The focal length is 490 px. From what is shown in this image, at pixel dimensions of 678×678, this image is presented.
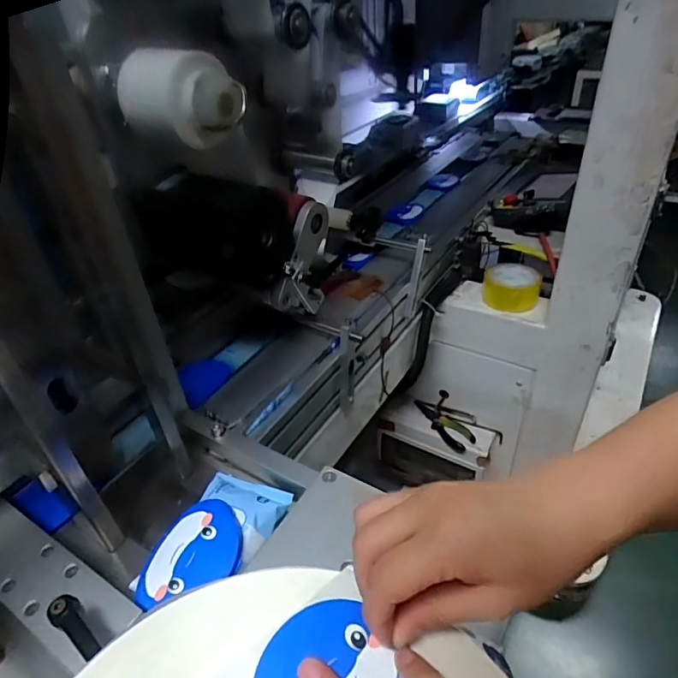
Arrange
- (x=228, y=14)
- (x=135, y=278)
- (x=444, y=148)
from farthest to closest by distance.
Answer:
1. (x=444, y=148)
2. (x=228, y=14)
3. (x=135, y=278)

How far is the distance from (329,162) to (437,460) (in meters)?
0.665

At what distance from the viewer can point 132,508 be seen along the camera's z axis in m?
0.479

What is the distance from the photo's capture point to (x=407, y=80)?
5.222 feet

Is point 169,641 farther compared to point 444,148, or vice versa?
point 444,148

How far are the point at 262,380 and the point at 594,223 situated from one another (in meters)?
0.508

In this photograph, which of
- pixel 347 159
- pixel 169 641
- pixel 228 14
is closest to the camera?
pixel 169 641

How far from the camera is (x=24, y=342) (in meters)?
0.462

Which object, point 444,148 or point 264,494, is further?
point 444,148

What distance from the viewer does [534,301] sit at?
0.864 metres

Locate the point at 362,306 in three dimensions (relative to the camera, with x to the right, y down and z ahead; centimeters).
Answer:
(3.5, -4.8, 73.1)

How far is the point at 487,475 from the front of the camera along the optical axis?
104.6cm

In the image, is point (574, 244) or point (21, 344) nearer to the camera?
point (21, 344)

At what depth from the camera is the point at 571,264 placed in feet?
2.434

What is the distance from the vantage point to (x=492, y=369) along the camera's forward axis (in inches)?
36.67

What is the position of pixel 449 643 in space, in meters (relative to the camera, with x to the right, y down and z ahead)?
(0.058, 0.160, 0.256)

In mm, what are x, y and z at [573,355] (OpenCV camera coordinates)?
(395, 28, 820)

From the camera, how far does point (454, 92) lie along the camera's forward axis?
6.002 ft

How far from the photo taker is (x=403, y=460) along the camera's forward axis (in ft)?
3.638

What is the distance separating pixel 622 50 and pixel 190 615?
0.710 metres

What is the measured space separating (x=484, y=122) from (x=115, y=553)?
1.993 metres

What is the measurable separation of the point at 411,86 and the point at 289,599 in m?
1.695

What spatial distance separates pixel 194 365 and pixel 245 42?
37.6 cm
